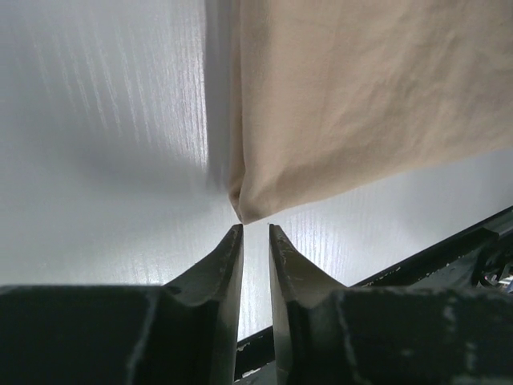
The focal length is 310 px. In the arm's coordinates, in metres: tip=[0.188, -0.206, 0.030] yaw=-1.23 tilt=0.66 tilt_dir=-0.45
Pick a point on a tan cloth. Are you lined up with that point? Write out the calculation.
Tan cloth: pixel (355, 92)
Where the gripper would land if lowered straight down: (248, 220)
Error right in the image ≈ 0.068 m
Error up in the image ≈ 0.057 m
Image right, in the arm's axes = (cos(yaw), sin(yaw)) = (cos(-1.23), sin(-1.23)) = (0.334, -0.942)
Image up, in the arm's axes = (-sin(yaw), cos(yaw)) = (0.942, 0.334)
Move = error right · image right + error up · image up = 0.068 · (0.334, -0.942) + 0.057 · (0.942, 0.334) = (0.076, -0.045) m
New position = tip + move = (0.188, -0.206) + (0.076, -0.045) = (0.264, -0.251) m
Distance to move = √(0.076² + (-0.045)²) = 0.088 m
Lined up (within 0.02 m)? 0.088 ≥ 0.02, so no
